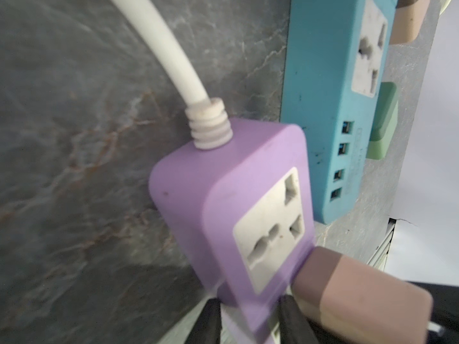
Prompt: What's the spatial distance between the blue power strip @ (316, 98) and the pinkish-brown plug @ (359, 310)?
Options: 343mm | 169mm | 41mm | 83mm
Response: 83mm

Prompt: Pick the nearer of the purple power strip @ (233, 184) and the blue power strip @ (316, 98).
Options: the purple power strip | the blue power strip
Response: the purple power strip

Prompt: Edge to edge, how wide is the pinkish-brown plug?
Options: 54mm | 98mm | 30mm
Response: 30mm

